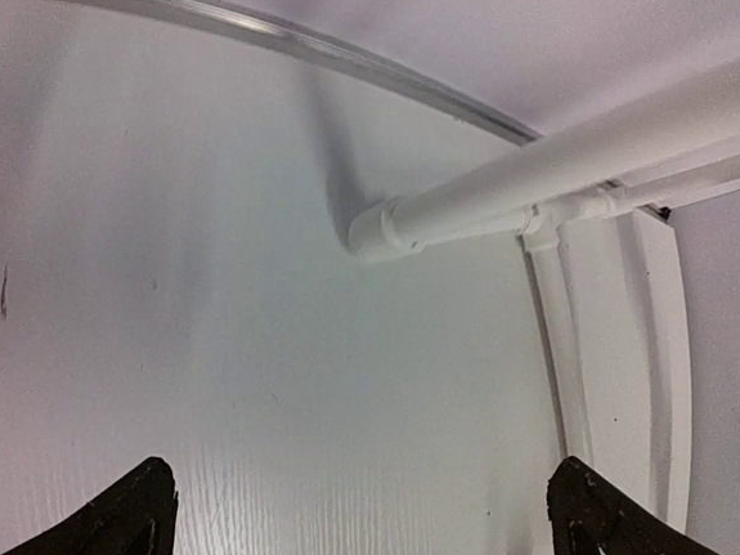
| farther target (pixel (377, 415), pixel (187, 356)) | Pixel (377, 415). |
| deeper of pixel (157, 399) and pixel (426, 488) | Pixel (426, 488). |
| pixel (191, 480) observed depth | 0.202 m. |
